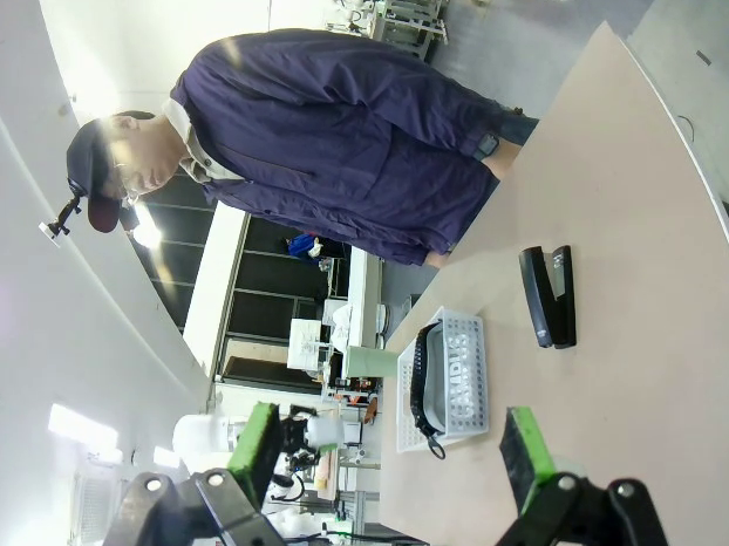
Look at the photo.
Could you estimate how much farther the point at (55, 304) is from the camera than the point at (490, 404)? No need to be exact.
My estimate is 1.2 m.
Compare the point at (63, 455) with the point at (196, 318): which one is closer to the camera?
That would be the point at (63, 455).
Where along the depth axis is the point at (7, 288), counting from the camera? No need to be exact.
I'd say 1.4 m.
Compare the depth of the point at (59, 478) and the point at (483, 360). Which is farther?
The point at (59, 478) is deeper.
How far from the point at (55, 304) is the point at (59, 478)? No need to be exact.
Roughly 1.0 m in a straight line.
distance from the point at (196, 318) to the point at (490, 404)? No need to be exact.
4.7 m
